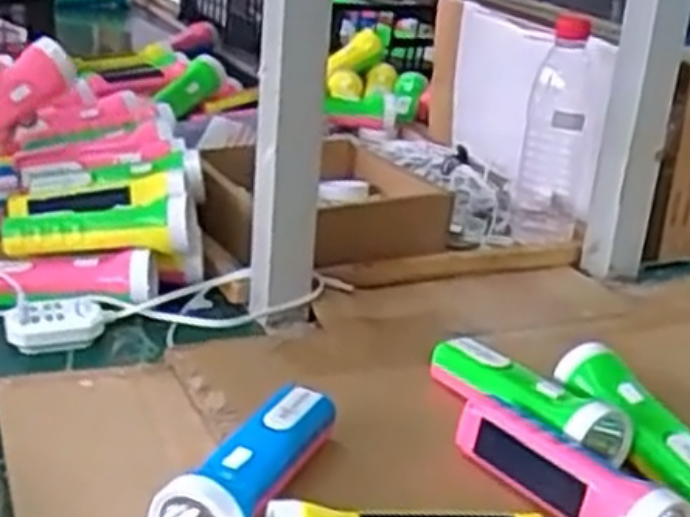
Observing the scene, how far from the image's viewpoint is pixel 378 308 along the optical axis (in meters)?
0.985

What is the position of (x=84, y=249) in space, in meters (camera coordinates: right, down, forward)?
(-0.229, -0.008, 0.942)

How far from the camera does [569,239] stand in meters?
1.149

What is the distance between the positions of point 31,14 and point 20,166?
726 mm

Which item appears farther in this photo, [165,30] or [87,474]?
[165,30]

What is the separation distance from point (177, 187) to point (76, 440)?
29.2 cm

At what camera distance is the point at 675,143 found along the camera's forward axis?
1.076 m

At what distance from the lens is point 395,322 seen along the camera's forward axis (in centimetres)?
95.6

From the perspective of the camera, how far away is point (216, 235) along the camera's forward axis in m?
1.077

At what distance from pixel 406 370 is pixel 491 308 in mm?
190

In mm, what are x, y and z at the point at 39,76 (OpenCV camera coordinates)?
(-300, -178, 1060)

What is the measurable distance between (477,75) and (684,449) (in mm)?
734

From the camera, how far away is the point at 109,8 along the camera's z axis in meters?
2.524

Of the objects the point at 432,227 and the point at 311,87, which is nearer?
the point at 311,87

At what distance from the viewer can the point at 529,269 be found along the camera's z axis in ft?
3.582

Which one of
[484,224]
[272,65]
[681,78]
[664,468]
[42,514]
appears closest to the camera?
[42,514]

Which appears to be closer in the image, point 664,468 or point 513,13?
point 664,468

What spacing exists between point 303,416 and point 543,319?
0.366 metres

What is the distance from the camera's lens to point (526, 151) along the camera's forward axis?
1.207m

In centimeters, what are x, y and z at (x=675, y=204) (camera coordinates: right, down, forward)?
(34.1, -5.6, 112.4)

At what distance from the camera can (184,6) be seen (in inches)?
91.12

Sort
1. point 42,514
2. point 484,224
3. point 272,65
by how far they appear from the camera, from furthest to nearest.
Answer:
point 484,224 > point 272,65 > point 42,514

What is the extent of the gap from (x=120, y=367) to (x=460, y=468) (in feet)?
0.926
